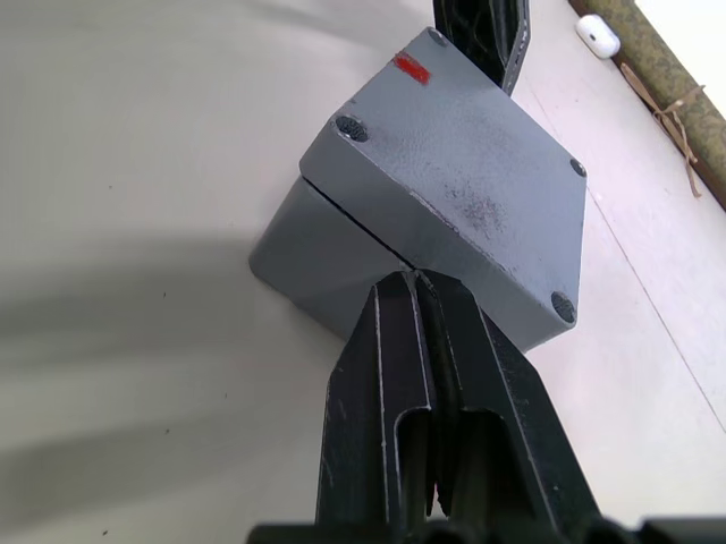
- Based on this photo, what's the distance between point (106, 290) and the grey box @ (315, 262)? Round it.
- approx. 2 inches
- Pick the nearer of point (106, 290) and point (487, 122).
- point (106, 290)
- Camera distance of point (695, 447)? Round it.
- approx. 9 inches
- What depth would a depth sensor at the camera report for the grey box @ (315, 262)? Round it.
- approx. 5 inches
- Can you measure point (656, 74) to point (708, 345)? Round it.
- approx. 14 inches
